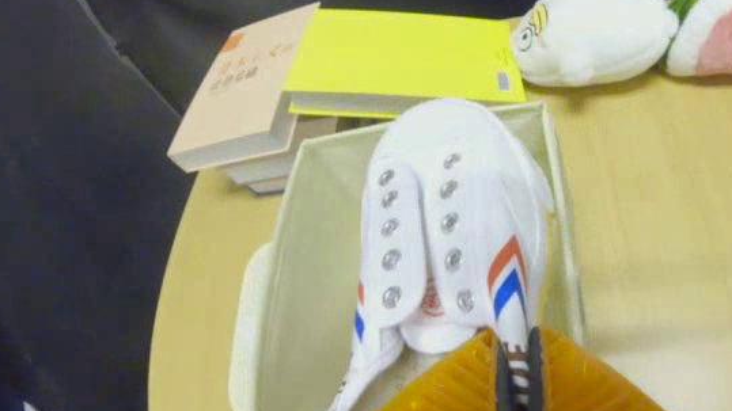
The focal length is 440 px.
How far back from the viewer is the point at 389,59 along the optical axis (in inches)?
14.86

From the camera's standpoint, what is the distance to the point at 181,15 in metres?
0.710

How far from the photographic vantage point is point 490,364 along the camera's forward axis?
0.116m

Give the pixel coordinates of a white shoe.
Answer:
(448, 232)

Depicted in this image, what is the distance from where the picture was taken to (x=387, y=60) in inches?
14.81

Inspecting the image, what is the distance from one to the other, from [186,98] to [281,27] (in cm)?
54.3

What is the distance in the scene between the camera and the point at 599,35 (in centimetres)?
29.5

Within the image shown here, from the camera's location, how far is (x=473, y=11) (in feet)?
1.950

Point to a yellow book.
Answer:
[402, 57]

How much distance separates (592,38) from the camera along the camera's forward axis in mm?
298

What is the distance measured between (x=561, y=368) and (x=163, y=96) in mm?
1026

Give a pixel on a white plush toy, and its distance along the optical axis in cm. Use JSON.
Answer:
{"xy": [590, 30], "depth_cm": 29.5}

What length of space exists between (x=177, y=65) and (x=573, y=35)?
802 mm

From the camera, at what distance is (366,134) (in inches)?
10.81

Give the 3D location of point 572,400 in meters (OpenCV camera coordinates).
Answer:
(0.045, 0.058, 0.090)

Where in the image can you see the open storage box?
(306, 267)

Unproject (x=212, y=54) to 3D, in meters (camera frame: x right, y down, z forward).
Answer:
(-0.326, -0.313, 0.780)
